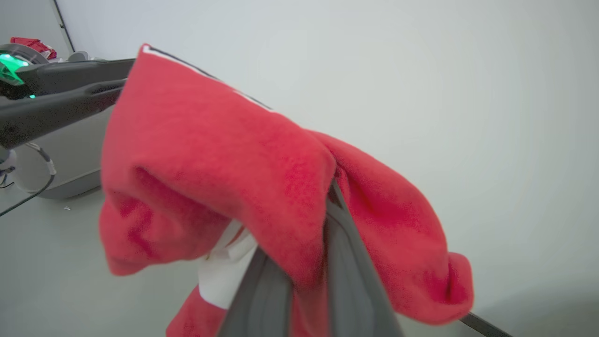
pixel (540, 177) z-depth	0.33 meters
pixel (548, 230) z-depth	0.35 meters
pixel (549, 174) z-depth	0.32 meters
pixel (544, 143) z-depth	0.32 meters
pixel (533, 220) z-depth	0.36 meters
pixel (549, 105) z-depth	0.30 meters
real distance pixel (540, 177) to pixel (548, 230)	0.09 meters
